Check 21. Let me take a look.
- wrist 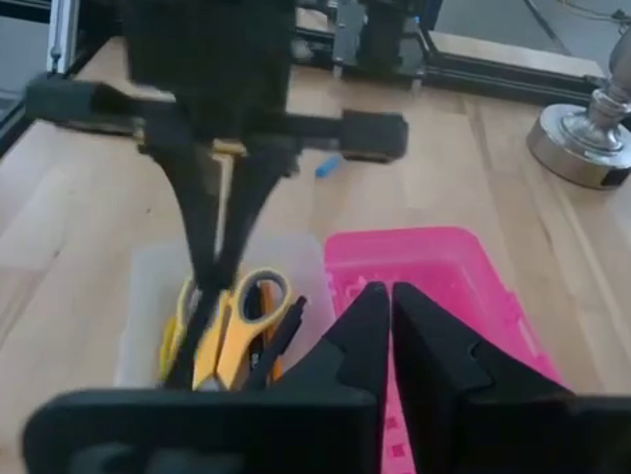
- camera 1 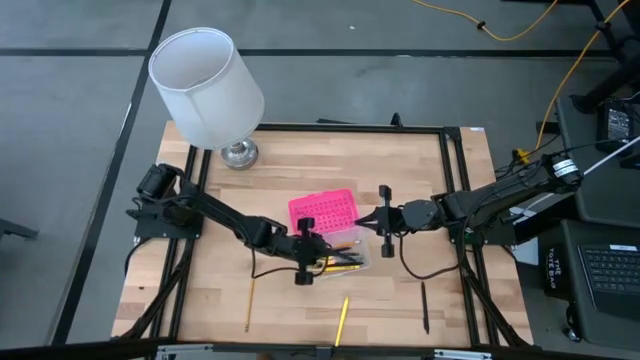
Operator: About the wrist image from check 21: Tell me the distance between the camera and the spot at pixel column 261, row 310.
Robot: 31.2 cm.
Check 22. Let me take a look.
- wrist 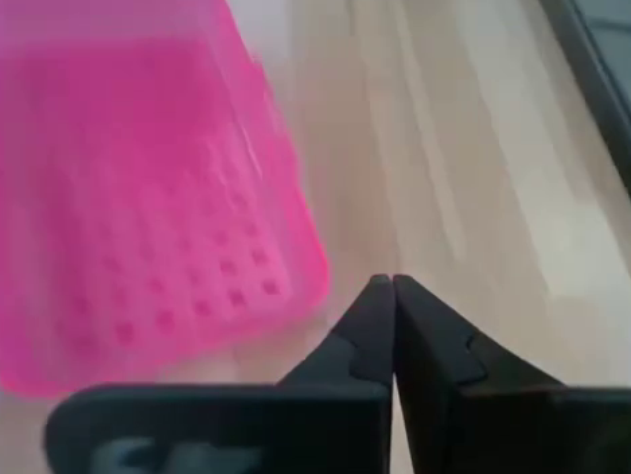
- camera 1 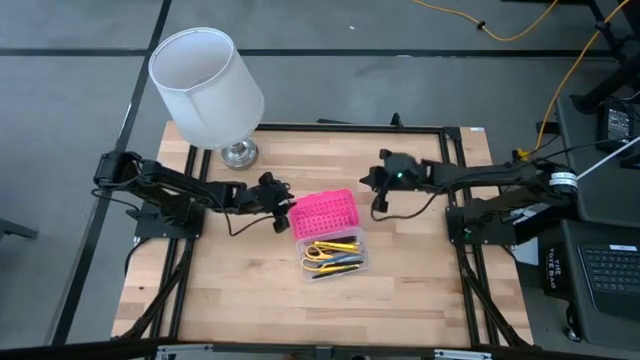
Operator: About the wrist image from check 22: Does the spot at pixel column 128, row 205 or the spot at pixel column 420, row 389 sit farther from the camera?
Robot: The spot at pixel column 128, row 205.
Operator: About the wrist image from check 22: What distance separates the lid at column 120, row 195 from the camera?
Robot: 22.6 cm.
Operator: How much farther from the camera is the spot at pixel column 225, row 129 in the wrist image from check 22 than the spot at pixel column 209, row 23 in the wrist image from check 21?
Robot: 9.7 cm.
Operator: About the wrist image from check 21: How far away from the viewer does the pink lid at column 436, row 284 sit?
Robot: 35.9 cm.
